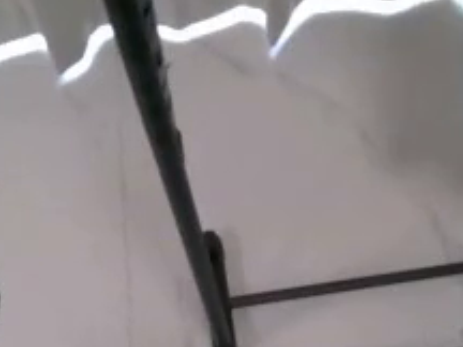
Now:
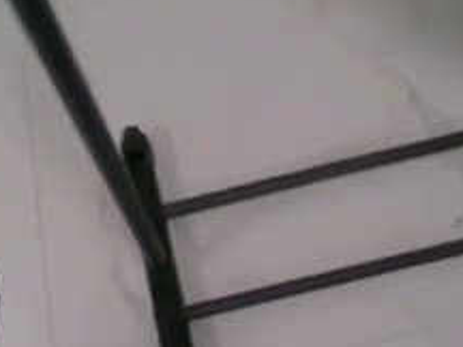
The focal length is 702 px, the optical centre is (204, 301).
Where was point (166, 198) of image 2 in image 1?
[232, 292]
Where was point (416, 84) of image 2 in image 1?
[441, 217]
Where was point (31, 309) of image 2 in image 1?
out of view
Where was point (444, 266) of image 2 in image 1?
out of view
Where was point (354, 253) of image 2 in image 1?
out of view
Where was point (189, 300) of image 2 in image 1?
out of view
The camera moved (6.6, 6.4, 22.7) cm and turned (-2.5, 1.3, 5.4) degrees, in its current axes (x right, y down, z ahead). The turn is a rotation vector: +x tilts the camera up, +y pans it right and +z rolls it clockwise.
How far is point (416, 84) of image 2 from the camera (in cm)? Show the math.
Match in image 1: (441, 217)
Lens distortion: small
Without the rotation = (441, 217) rotated by (2.5, -1.3, -5.4) degrees = (415, 165)
Parallax in y = 165 - 84 = 81 px
Pixels from centre = 165 - 301 = -136 px
Depth = (focal length · move down - pixels from centre · move ahead) / parallax = (702 · 6.4 - (-136) · 22.7) / 81 = (4492.8 - (-3087.2)) / 81 = 7580 / 81 = 93.6 cm
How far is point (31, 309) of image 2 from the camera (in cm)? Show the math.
Match in image 1: out of view, so can't triangulate
Estimated depth ≈ 87.4 cm
